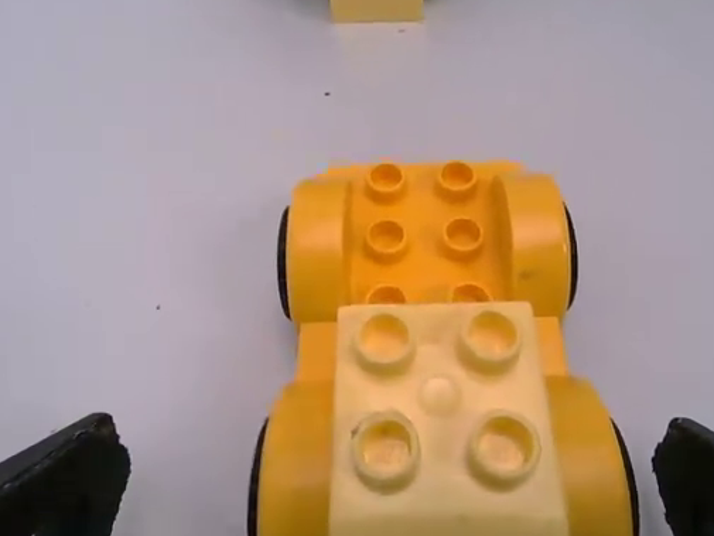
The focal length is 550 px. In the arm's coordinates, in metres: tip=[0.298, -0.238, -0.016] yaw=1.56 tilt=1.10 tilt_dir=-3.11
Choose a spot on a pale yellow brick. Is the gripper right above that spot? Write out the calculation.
Pale yellow brick: pixel (446, 509)
Spot straight below the gripper: (388, 447)
Error right in the picture ≈ 0.009 m
Error up in the picture ≈ -0.014 m
Picture right, in the arm's axes = (cos(yaw), sin(yaw)) = (cos(1.56), sin(1.56)) = (0.011, 1.000)
Picture up, in the arm's axes = (-sin(yaw), cos(yaw)) = (-1.000, 0.011)
Move = error right · picture right + error up · picture up = 0.009 · (0.011, 1.000) + (-0.014) · (-1.000, 0.011) = (0.014, 0.009) m
New position = tip + move = (0.298, -0.238) + (0.014, 0.009) = (0.312, -0.229) m
Distance to move = √(0.014² + 0.009²) = 0.017 m
Lined up (within 0.02 m)? 0.017 < 0.02, so yes
